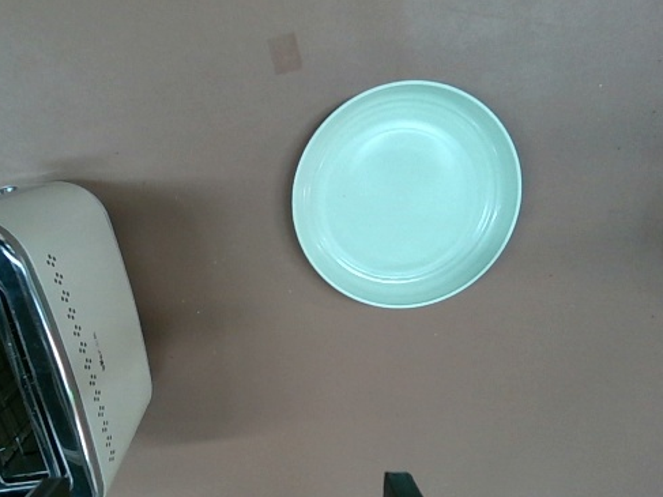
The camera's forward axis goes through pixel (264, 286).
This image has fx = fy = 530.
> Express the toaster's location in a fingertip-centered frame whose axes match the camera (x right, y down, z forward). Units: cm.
(-15.3, -6.5, 16.2)
